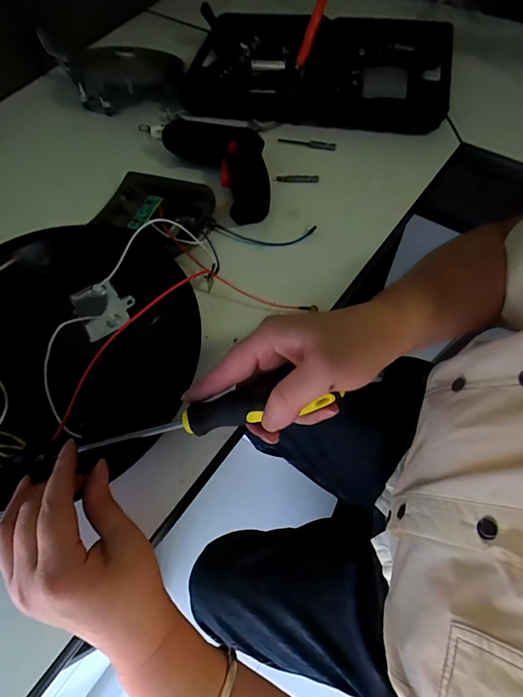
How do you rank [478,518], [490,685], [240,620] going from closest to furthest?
[490,685]
[478,518]
[240,620]

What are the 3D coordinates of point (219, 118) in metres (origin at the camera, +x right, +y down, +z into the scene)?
(-0.055, -0.302, 0.488)

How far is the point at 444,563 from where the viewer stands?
23.4cm

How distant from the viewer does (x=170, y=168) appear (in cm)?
45.3

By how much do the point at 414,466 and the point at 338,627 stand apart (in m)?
0.247

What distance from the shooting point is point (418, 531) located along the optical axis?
0.831 feet

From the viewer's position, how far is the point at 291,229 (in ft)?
1.315

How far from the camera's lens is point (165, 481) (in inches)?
11.45

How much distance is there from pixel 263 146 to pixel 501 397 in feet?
1.182

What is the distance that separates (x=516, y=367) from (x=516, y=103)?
46.1cm

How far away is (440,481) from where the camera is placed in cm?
24.9

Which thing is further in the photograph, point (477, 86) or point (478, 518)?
point (477, 86)

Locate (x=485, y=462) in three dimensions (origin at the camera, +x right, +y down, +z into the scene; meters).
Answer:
(0.140, 0.071, 0.229)

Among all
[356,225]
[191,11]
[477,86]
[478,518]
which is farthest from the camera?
[191,11]

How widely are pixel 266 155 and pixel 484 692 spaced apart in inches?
18.74

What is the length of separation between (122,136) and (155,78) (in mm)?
84

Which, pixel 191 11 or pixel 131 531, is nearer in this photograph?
pixel 131 531

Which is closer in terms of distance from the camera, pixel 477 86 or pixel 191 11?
pixel 477 86

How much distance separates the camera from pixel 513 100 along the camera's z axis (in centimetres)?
49.2

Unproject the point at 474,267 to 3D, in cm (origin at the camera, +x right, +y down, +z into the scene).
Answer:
(16.7, -6.3, 28.9)

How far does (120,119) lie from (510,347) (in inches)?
21.39

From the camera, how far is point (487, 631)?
0.189 meters

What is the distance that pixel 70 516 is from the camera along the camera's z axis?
210 millimetres
